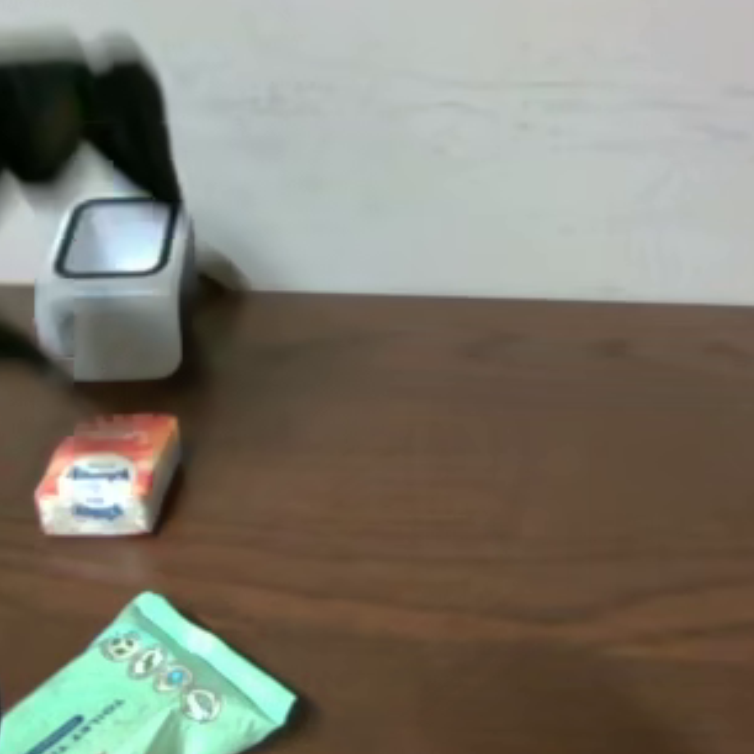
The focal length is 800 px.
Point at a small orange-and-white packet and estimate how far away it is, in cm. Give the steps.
Pixel: (119, 457)
Endpoints: (45, 474), (173, 474)
Apparent size = 173 − 45 = 128 px
Physical size ≈ 5.7 cm
Distance from the camera = focal length × physical size / apparent size = 800 × 5.7 / 128 = 35.6 cm
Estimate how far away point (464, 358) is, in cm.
52.8
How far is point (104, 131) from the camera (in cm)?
29.9
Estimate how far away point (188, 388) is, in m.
0.498
